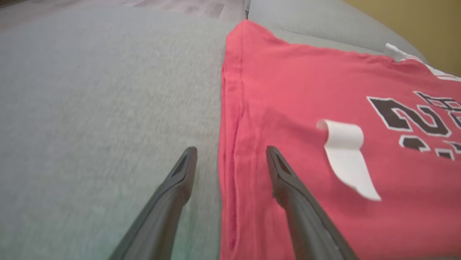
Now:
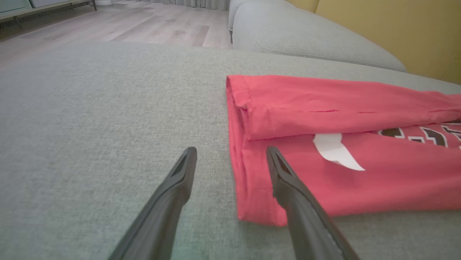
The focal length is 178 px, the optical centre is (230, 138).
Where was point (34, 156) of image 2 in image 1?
[49, 107]
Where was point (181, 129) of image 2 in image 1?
[202, 94]
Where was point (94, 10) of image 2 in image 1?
out of view
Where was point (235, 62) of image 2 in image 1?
hidden
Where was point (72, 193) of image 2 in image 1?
[88, 146]
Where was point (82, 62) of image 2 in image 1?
[97, 21]
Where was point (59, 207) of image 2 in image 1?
[75, 158]
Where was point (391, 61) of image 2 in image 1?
[415, 55]
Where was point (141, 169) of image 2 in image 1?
[161, 129]
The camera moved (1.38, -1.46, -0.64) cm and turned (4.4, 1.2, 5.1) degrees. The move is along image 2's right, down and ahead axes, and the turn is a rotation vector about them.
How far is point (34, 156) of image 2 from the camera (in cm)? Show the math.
In image 1: (49, 107)
Lens distortion: too large to triangulate
Estimated depth ≈ 12.6 cm
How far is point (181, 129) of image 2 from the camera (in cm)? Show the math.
In image 1: (202, 94)
Lens distortion: small
With the camera's turn undone = (202, 94) rotated by (-4.4, -1.2, -5.1) degrees = (195, 111)
Shift in y = 111 - 129 = -18 px
Pixels from centre = 111 - 138 = -27 px
Depth = (focal length * move down - pixels from centre * move ahead) / shift = (178 * (-1.46) - (-27) * (-0.64)) / (-18) = (-259.88 - 17.28) / (-18) = -277.16 / (-18) = 15.4 cm
